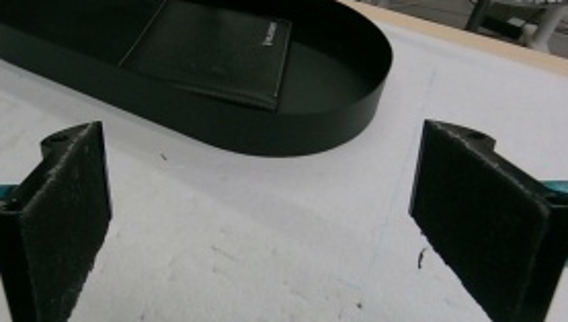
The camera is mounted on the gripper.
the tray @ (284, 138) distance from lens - 23.4 centimetres.
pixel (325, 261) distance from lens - 19.8 centimetres.
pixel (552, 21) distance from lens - 166.6 centimetres.
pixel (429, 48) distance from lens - 35.6 centimetres.
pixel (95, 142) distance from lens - 11.2 centimetres.
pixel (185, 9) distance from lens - 31.8 centimetres.
